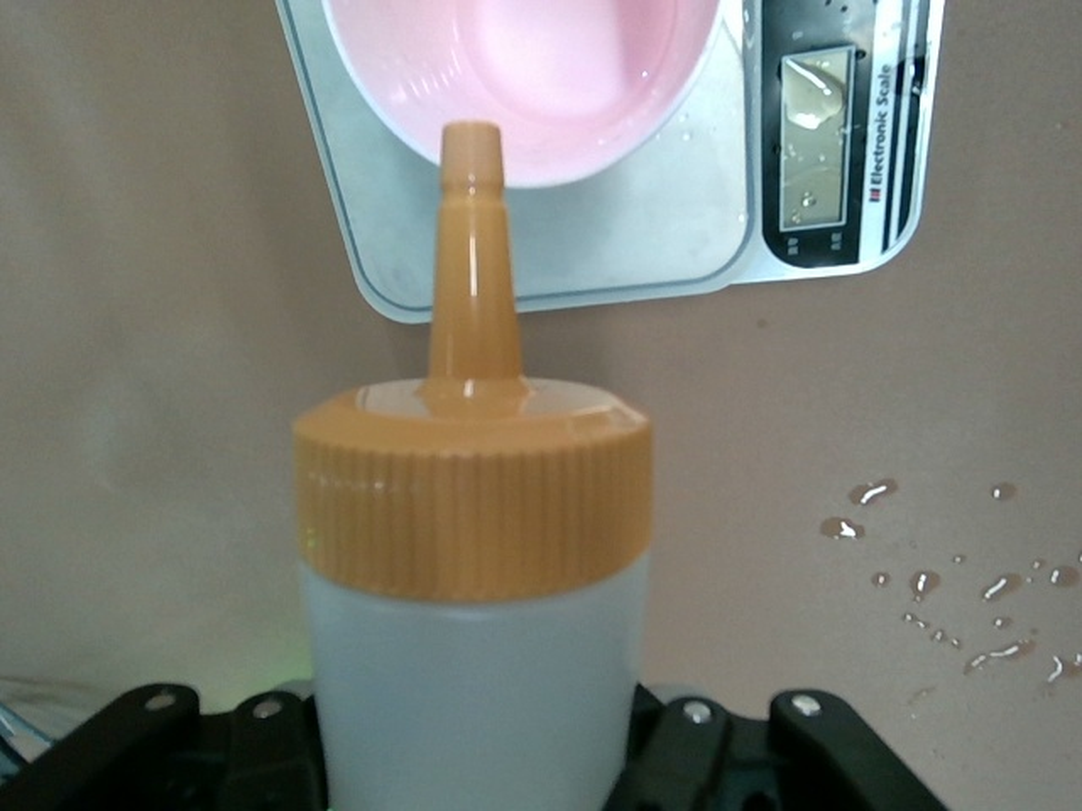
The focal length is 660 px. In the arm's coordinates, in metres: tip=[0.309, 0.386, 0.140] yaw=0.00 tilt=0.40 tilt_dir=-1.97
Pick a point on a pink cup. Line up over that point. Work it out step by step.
Pink cup: pixel (528, 76)
Where the gripper would land: (570, 391)
Offset right in the image ~ -0.009 m
Offset up in the image ~ 0.126 m
Image right, in the arm's axes = (cos(yaw), sin(yaw)) = (cos(0.00), sin(0.00)) = (1.000, 0.000)
Image up, in the arm's axes = (-sin(yaw), cos(yaw)) = (0.000, 1.000)
Move = offset right * image right + offset up * image up = -0.009 * (1.000, 0.000) + 0.126 * (0.000, 1.000) = (-0.009, 0.126) m
Goal = tip + move = (0.309, 0.386) + (-0.009, 0.126) = (0.300, 0.512) m
Length of the move = sqrt((-0.009)**2 + 0.126**2) = 0.126 m
Lined up already (within 0.02 m)? 0.126 >= 0.02, so no
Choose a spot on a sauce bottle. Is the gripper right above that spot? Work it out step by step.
Sauce bottle: pixel (474, 575)
Where the gripper would land: (570, 391)
Offset right in the image ~ 0.010 m, ignoring height (the point only appears left of the landing spot because of the viewpoint)
Offset up in the image ~ 0.069 m, ignoring height (the point only appears below the landing spot because of the viewpoint)
Image right, in the arm's axes = (cos(yaw), sin(yaw)) = (cos(0.00), sin(0.00)) = (1.000, 0.000)
Image up, in the arm's axes = (-sin(yaw), cos(yaw)) = (0.000, 1.000)
Move = offset right * image right + offset up * image up = 0.010 * (1.000, 0.000) + 0.069 * (0.000, 1.000) = (0.010, 0.069) m
Goal = tip + move = (0.309, 0.386) + (0.010, 0.069) = (0.319, 0.455) m
Length of the move = sqrt(0.010**2 + 0.069**2) = 0.070 m
Lined up (within 0.02 m)? 0.070 >= 0.02, so no
